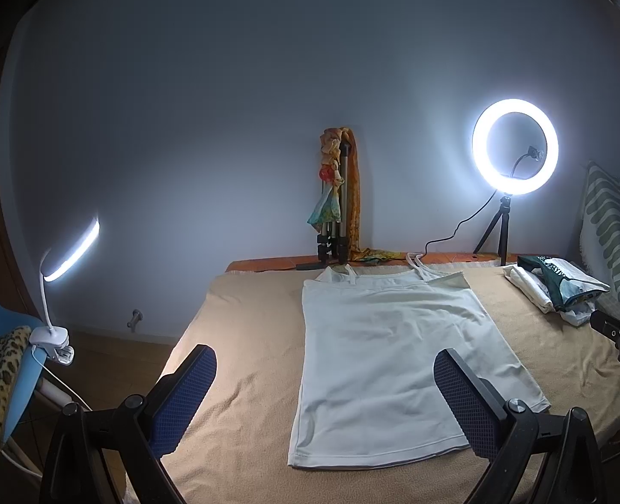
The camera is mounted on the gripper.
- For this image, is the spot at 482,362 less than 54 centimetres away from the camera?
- yep
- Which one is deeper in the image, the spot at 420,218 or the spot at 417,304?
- the spot at 420,218
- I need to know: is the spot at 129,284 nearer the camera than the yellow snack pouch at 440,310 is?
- no yellow snack pouch in view
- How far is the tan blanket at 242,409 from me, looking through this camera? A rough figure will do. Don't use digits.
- twenty-nine centimetres
